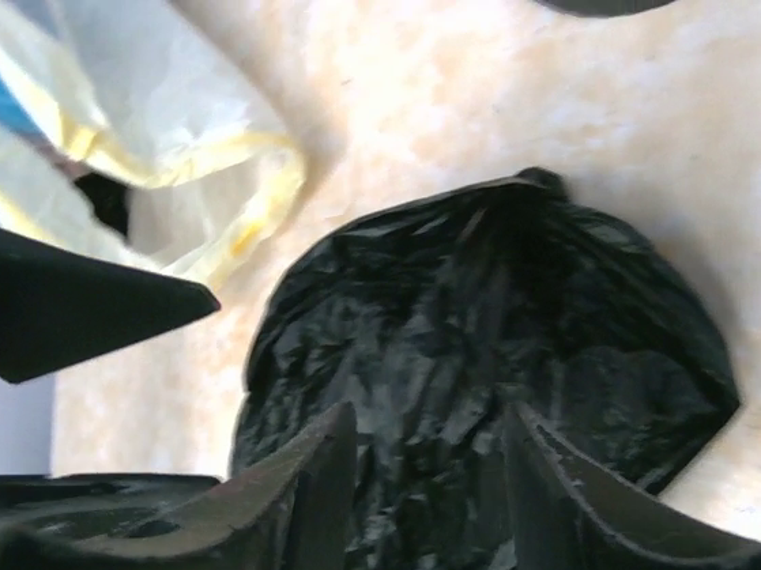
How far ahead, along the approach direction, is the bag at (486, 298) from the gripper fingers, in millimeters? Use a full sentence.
Counting only the direction the gripper points, the bag at (486, 298) is ahead of the jaw tips by 84 millimeters.
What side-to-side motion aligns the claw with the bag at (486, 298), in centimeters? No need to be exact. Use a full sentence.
The lateral move that lines the hand up with the bag at (486, 298) is 2 centimeters right.
